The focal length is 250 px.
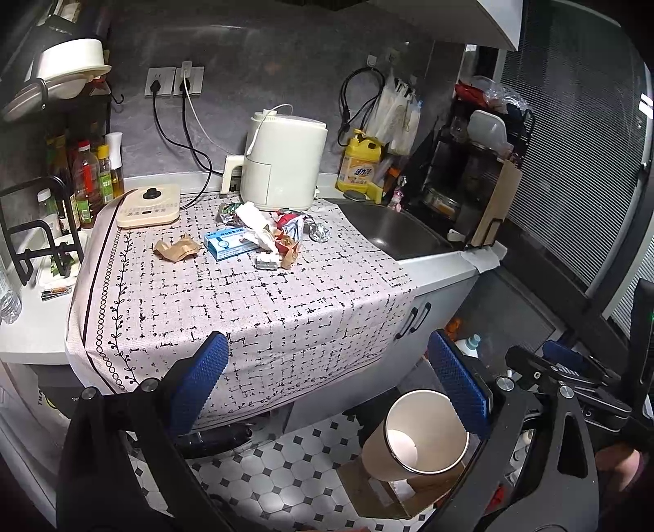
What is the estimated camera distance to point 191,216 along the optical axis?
56.5 cm

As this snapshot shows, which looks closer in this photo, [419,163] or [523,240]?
[523,240]

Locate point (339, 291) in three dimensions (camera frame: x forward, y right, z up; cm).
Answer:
(46.2, 2.4, -5.5)

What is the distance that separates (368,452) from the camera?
0.528m

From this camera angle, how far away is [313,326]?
1.364 ft

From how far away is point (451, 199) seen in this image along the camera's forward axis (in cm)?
78.4

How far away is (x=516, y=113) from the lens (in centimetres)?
52.0

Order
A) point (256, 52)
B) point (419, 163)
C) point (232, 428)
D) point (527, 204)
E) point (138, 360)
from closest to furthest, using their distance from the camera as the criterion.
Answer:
point (138, 360) < point (256, 52) < point (232, 428) < point (527, 204) < point (419, 163)

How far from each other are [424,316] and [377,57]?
0.931 metres

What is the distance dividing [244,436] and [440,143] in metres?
1.296

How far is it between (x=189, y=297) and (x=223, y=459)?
0.938m

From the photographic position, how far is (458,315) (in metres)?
1.019

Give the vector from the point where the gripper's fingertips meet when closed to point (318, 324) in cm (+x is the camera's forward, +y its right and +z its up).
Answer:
(28.8, -1.4, -7.1)

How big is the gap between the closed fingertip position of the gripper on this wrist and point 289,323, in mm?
265

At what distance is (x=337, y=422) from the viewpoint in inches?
42.35

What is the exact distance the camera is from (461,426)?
1.585 feet

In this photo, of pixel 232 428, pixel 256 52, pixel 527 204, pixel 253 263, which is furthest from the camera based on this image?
pixel 527 204

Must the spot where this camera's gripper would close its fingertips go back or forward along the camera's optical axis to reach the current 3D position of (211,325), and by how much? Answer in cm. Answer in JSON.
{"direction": "forward", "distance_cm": 20.1}

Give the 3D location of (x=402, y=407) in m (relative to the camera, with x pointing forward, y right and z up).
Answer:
(0.576, 0.203, -0.390)

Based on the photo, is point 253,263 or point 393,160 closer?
point 253,263

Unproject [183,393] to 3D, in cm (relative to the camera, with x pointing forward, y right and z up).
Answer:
(7.2, -5.3, -4.8)

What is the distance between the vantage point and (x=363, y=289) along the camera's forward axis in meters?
0.480

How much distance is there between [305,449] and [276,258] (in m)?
0.981

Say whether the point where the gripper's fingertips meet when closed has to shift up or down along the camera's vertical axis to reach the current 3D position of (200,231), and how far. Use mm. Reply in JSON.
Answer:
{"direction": "up", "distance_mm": 106}

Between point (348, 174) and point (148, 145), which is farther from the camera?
point (348, 174)

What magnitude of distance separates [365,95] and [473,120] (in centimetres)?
40.5

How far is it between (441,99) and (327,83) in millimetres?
472
